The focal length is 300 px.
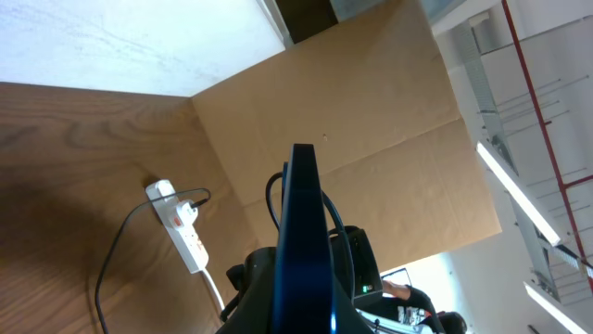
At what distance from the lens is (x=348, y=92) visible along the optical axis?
943 mm

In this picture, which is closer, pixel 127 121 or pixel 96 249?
pixel 96 249

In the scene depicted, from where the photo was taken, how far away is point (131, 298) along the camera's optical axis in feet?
1.540

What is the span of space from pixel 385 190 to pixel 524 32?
2607 millimetres

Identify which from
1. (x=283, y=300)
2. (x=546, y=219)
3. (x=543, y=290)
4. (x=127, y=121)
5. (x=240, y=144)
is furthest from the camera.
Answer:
(x=543, y=290)

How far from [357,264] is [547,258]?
3.995 metres

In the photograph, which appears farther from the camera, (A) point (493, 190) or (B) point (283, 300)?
(A) point (493, 190)

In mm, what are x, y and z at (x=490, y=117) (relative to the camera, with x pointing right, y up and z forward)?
(2020, 526, 3139)

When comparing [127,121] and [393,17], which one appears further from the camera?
[393,17]

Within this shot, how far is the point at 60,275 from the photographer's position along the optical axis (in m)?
0.381

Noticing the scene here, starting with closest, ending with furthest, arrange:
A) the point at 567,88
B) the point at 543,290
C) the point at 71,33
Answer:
the point at 71,33 → the point at 567,88 → the point at 543,290

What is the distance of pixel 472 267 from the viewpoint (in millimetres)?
3607

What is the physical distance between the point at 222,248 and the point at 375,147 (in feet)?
1.826

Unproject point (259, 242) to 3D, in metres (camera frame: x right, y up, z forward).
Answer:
(-0.140, -0.272, 1.091)

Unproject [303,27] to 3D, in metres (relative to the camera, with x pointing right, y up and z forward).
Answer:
(0.015, 0.426, 0.913)

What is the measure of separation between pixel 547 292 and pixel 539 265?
12.90 inches

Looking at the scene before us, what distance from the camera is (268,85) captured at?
968 mm

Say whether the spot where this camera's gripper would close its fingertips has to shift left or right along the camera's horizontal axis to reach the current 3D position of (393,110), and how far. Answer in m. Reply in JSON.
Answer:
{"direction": "right", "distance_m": 0.297}

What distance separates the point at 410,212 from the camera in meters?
1.002

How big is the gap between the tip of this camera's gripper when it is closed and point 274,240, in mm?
1008

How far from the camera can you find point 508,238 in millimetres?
3492

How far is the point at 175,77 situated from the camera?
2.394 feet

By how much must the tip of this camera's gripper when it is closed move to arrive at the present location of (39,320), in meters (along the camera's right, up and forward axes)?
(-0.295, -0.141, 0.245)

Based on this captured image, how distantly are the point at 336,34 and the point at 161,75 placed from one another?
0.522 m

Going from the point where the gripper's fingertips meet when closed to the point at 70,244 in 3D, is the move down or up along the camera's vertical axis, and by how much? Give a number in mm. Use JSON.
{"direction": "down", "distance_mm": 73}

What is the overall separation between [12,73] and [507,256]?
439.8 centimetres

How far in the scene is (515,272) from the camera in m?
3.553
